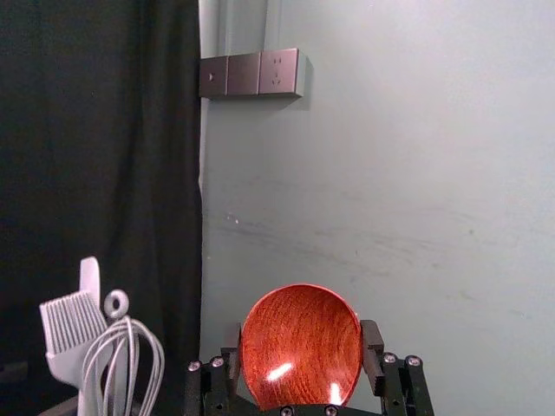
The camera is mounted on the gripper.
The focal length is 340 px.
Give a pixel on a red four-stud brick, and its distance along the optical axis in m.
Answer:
No red four-stud brick in view, so I can't say.
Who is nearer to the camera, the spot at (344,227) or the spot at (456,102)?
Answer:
the spot at (456,102)
